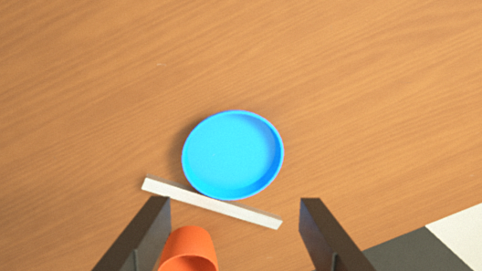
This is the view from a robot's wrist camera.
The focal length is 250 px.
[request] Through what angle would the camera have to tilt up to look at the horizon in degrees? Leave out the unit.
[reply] 63
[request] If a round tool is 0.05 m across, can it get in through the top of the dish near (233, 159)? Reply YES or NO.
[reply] YES
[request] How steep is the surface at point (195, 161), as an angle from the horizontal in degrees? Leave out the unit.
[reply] 0
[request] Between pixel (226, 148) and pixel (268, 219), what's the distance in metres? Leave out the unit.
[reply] 0.11
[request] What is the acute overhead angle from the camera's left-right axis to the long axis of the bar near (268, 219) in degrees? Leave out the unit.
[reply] 28
